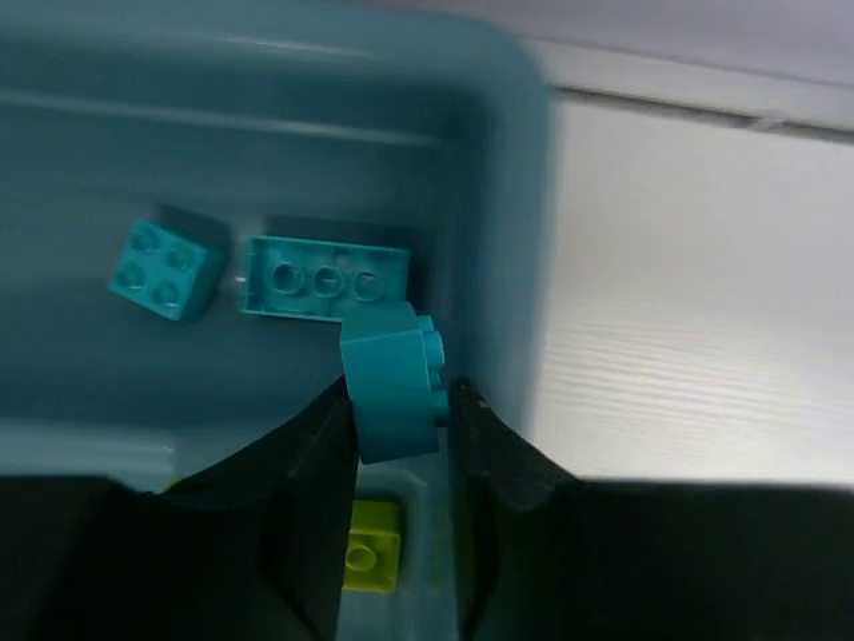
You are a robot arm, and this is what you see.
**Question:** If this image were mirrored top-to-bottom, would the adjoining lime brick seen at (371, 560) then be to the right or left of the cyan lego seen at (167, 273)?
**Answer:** right

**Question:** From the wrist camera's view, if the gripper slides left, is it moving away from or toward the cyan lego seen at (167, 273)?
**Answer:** toward

